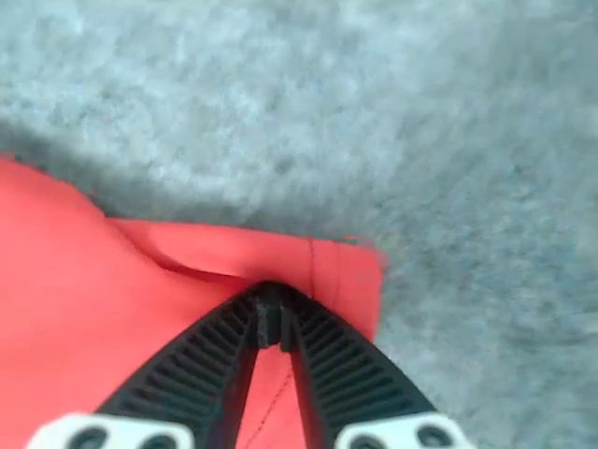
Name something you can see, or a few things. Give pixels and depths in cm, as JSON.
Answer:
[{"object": "red shirt", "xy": [113, 310], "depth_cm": 11.8}]

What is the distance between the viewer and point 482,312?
0.125m

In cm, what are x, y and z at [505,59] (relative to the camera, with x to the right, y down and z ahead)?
(4.9, -4.1, 10.5)

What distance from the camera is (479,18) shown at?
0.103 m

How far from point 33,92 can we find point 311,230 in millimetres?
78

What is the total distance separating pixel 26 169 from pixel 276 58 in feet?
0.235

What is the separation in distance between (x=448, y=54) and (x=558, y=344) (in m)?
0.092

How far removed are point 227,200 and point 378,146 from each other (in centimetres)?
4.3

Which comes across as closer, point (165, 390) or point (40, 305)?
point (165, 390)

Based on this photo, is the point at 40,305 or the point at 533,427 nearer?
the point at 40,305

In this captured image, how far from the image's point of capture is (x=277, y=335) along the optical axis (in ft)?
0.391

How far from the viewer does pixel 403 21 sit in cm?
10.2

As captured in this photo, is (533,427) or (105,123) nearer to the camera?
(105,123)

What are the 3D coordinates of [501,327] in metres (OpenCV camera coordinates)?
(0.058, 0.031, 0.127)

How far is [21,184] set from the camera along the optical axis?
11.0 centimetres

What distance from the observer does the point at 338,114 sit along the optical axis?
108 mm

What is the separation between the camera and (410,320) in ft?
0.412

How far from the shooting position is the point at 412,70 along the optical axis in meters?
0.106
